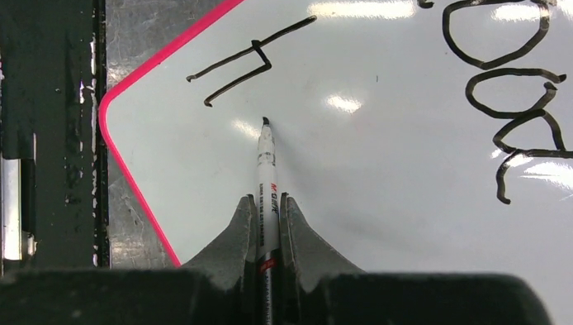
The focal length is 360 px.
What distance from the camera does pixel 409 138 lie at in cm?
16.4

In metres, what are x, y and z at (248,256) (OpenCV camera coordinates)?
(-0.009, 0.022, 0.083)

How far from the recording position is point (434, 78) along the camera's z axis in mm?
153

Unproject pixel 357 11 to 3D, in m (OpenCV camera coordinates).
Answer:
(0.030, -0.065, 0.155)

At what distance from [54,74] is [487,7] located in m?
0.264

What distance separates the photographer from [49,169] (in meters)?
0.245

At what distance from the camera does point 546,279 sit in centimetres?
16.2

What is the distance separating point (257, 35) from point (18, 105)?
0.184 metres

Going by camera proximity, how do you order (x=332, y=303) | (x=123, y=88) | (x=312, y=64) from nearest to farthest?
(x=332, y=303) < (x=312, y=64) < (x=123, y=88)

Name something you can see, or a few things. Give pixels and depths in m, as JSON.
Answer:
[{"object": "black marker", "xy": [265, 163], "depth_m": 0.160}]

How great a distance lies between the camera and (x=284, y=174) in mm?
194

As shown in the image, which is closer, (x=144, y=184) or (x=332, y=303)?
(x=332, y=303)

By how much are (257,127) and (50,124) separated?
16.0 centimetres

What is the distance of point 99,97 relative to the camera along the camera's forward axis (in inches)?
10.01

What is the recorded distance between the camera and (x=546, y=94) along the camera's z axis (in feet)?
0.461

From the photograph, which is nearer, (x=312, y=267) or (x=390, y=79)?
(x=312, y=267)

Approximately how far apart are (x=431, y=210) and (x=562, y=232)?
2.04 inches

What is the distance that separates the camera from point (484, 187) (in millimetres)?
159
